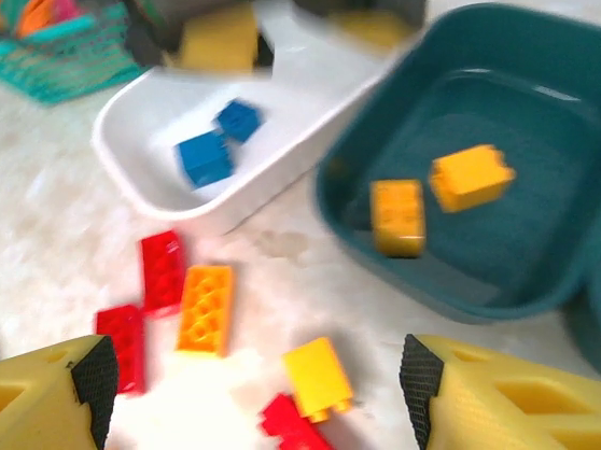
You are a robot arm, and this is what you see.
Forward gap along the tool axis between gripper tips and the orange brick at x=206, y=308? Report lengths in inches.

7.0 in

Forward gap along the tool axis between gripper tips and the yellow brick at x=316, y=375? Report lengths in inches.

4.6 in

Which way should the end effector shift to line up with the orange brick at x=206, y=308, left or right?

left

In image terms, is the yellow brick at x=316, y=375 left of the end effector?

no

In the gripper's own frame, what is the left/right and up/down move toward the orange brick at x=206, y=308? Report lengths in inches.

left: 1.5 in / down: 5.5 in

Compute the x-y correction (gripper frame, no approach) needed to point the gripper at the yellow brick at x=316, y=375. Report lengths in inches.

right: 1.4 in / down: 5.5 in

